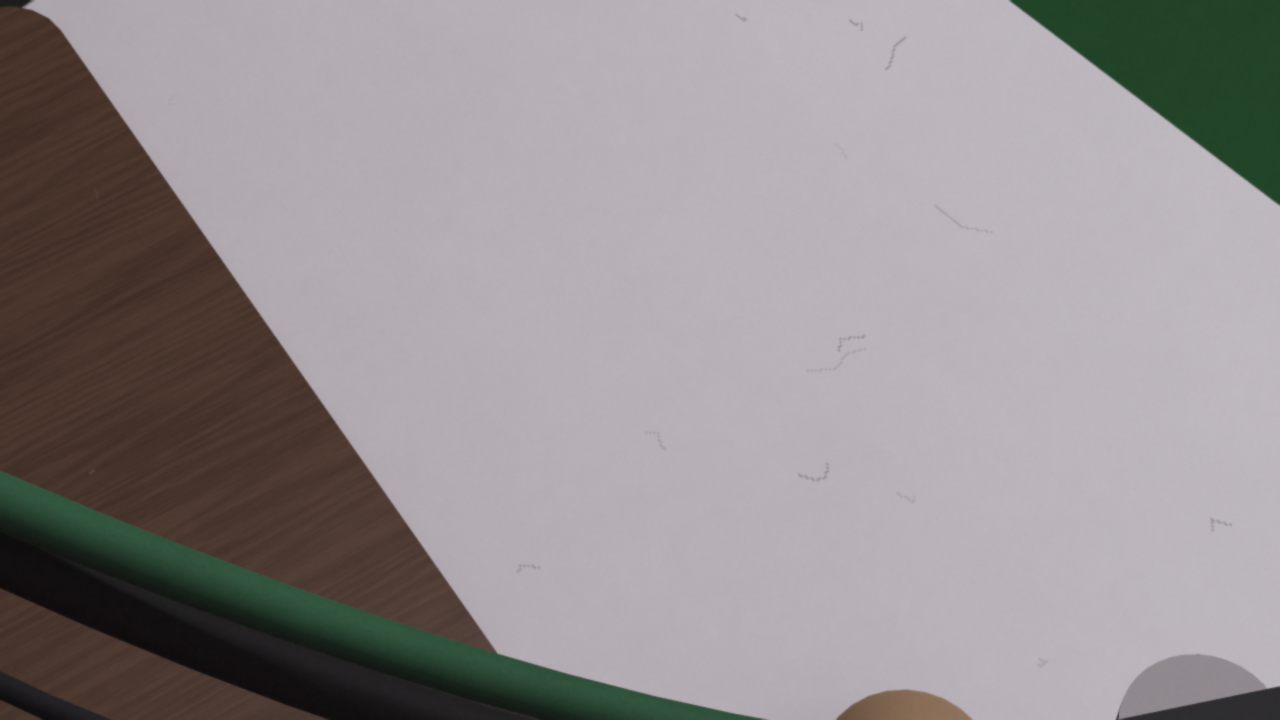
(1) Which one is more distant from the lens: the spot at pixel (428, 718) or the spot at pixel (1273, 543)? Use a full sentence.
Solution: As for the spot at pixel (428, 718) and the spot at pixel (1273, 543), the farther away is the spot at pixel (1273, 543).
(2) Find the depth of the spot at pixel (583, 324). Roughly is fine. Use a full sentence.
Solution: By my estimate, the spot at pixel (583, 324) is 31 in from the camera.
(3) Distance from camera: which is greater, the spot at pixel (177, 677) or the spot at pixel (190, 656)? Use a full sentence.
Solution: Ranking the spot at pixel (177, 677) and the spot at pixel (190, 656) by depth, the farther comes out as the spot at pixel (177, 677).
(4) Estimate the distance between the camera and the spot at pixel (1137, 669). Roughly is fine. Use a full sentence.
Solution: By my estimate, the spot at pixel (1137, 669) is 29 in from the camera.
